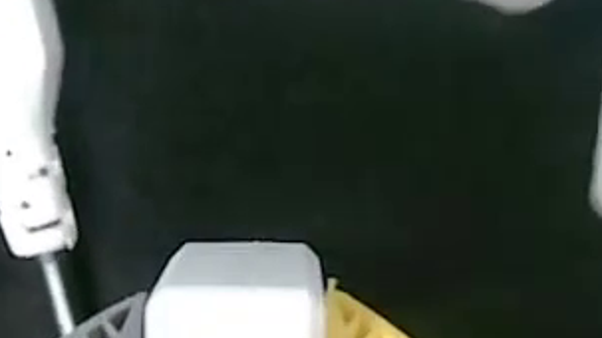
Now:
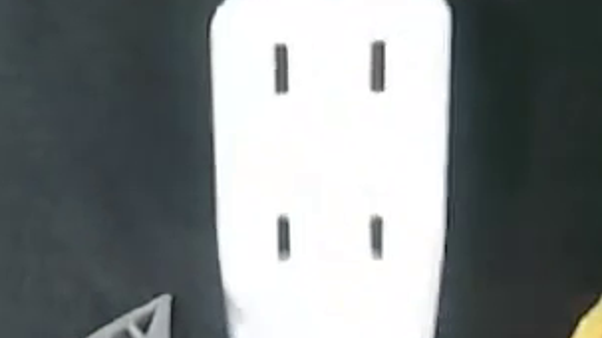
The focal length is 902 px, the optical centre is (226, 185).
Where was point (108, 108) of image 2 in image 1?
out of view
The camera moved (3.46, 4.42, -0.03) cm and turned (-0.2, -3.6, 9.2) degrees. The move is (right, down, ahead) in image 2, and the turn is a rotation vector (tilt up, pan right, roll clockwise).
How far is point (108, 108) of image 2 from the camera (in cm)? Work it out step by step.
Match in image 1: out of view, so can't triangulate
Depth ~ 13.7 cm
